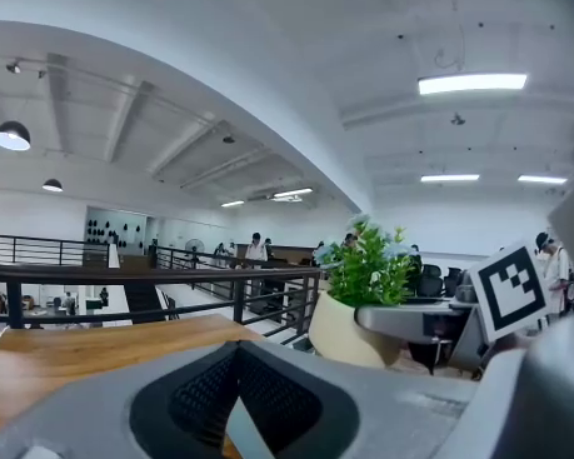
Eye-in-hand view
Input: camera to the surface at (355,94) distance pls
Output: It's about 2.77 meters away.
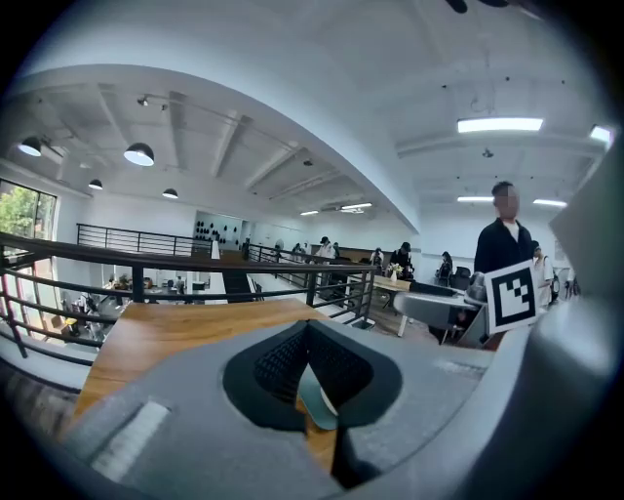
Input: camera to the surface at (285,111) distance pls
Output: It's about 0.97 meters away.
